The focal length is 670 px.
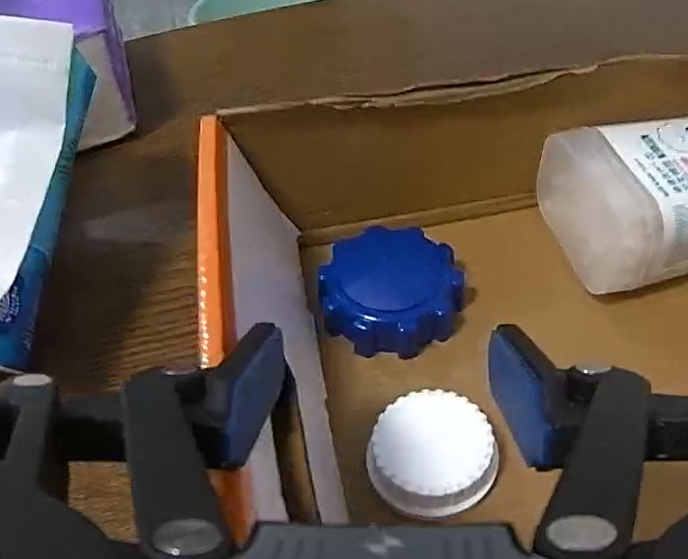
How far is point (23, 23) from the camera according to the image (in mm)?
209

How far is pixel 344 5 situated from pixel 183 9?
1.96 metres

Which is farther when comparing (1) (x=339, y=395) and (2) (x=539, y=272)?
(2) (x=539, y=272)

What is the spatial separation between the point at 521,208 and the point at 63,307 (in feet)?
0.65

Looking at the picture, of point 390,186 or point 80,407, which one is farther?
point 390,186

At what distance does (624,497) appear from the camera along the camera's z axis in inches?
2.72

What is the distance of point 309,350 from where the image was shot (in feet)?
0.72

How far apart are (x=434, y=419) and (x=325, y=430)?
0.03 m

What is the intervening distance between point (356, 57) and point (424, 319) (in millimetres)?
211

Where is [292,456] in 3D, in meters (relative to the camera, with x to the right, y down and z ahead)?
(-0.013, 0.044, 0.161)

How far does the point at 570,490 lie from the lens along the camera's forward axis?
71 mm

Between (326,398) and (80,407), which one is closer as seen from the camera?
(80,407)

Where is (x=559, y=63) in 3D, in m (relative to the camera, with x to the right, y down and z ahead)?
(0.126, -0.124, 0.365)

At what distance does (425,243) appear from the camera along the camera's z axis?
0.814 feet

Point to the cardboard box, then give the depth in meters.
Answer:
[572, 88], 0.241 meters

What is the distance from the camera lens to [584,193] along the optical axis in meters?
0.23

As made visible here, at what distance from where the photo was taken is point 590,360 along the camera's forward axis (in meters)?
0.23

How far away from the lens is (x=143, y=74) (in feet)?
1.27
